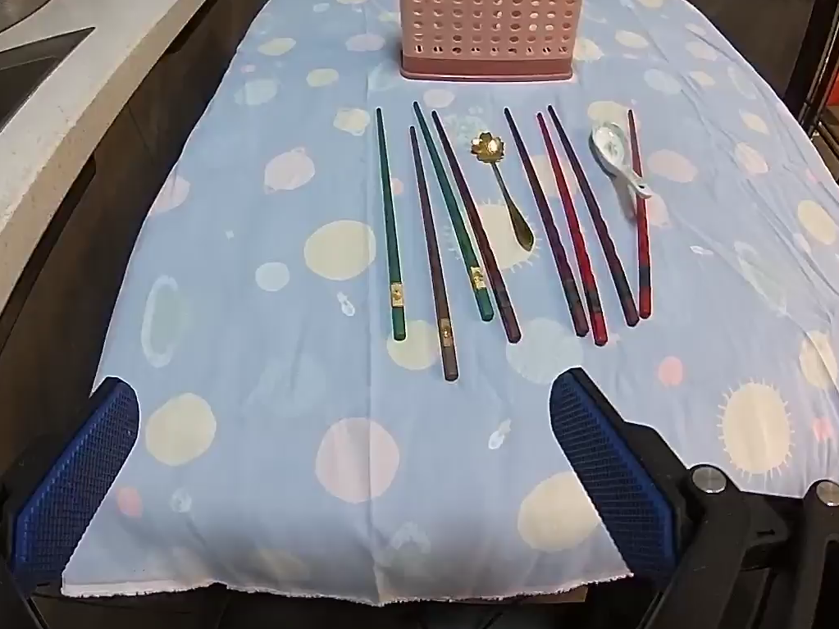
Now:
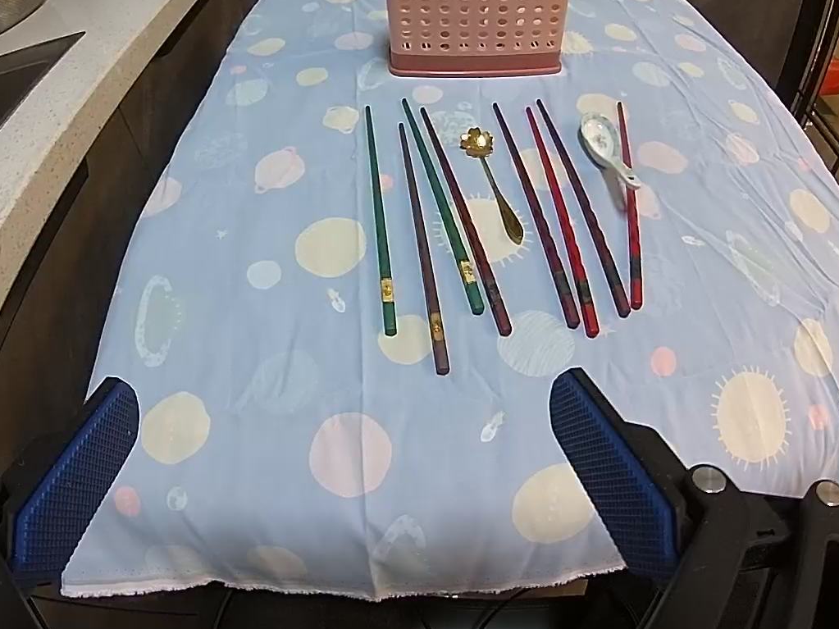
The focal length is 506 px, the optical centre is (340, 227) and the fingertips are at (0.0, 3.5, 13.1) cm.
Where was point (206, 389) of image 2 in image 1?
[211, 391]
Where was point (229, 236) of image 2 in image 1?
[237, 237]
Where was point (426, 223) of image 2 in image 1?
[436, 227]
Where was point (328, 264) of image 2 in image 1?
[337, 267]
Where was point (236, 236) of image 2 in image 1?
[244, 237]
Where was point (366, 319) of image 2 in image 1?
[374, 323]
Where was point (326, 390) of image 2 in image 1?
[333, 394]
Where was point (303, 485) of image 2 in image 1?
[307, 489]
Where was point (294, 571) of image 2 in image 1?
[296, 574]
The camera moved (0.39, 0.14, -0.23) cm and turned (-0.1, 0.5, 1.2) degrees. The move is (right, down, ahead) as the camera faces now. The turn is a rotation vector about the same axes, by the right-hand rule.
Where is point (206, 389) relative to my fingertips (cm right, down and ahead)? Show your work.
Match in image 1: (211, 391)
Lens distortion: small
With the camera's turn undone = (211, 391) rotated by (0.1, -0.5, -1.2) degrees = (210, 393)
Parallax in x = 210 - 206 = 4 px, too small to triangulate
Estimated depth ≈ 29.3 cm
Right of the camera ≈ -8.3 cm
Down from the camera ≈ 9.9 cm
From the fingertips = (right, down, depth) - fingertips = (-8.3, 9.9, 29.3) - (0.0, 3.5, 13.1) = (-8.3, 6.4, 16.2) cm
Between the fingers? no
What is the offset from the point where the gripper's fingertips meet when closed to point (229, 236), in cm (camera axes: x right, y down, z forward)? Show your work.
Match in image 1: (237, 237)
Lens distortion: small
With the camera's turn undone = (237, 237) rotated by (0.1, -0.5, -1.2) degrees = (233, 238)
Parallax in x = 233 - 229 = 4 px, too small to triangulate
Estimated depth ≈ 37.7 cm
Right of the camera = (x - centre x) × depth / focal length = (229 - 340) × 37.7 / 506 = -8.3 cm
Down from the camera = (y - centre y) × depth / focal length = (236 - 227) × 37.7 / 506 = 0.7 cm
From the fingertips = (right, down, depth) - fingertips = (-8.3, 0.7, 37.7) - (0.0, 3.5, 13.1) = (-8.3, -2.8, 24.6) cm
Between the fingers? no
